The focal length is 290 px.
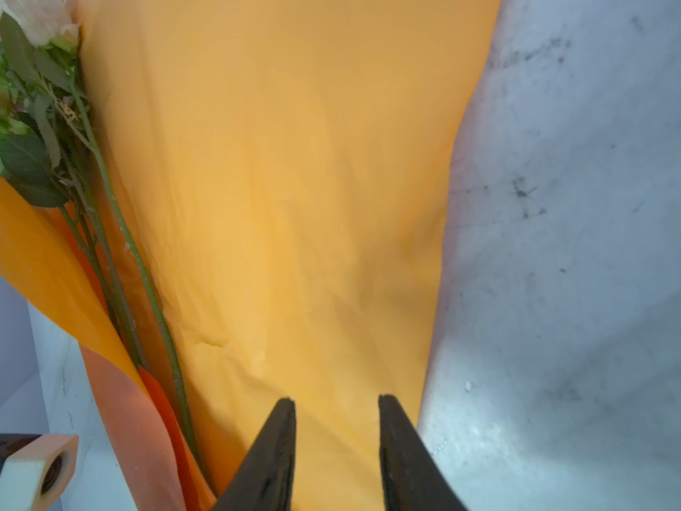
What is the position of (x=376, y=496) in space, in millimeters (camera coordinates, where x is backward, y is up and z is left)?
(-133, -102, -16)

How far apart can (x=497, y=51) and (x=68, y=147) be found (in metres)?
0.351

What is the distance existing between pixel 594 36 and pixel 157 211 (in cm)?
26.1

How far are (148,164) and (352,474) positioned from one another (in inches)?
9.72

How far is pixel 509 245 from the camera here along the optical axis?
0.099m

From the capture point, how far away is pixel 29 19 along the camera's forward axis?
256 mm

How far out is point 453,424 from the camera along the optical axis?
0.381ft

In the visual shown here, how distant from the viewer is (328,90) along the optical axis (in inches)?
5.01

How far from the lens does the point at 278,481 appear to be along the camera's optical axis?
0.238ft

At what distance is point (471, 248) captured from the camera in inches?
4.16

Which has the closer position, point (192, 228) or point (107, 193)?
point (192, 228)

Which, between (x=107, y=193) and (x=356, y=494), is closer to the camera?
(x=356, y=494)

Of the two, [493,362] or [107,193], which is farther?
[107,193]

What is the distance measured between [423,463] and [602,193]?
0.087 meters

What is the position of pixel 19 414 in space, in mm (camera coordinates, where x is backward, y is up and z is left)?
(-538, -282, 609)

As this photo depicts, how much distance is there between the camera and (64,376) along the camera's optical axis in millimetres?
438

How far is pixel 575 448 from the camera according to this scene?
96 millimetres
